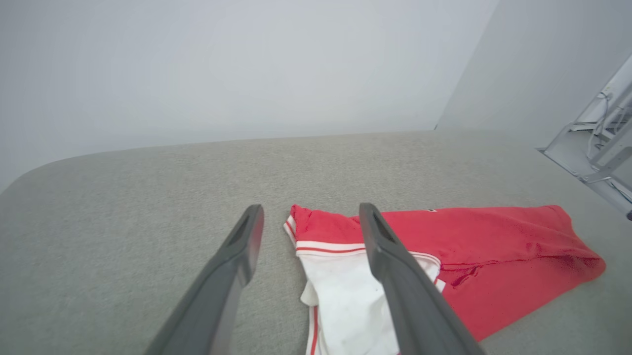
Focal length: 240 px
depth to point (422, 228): 326 mm
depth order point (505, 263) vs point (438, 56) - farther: point (438, 56)
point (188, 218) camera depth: 306 mm
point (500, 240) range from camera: 329 mm
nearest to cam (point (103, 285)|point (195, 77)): point (103, 285)
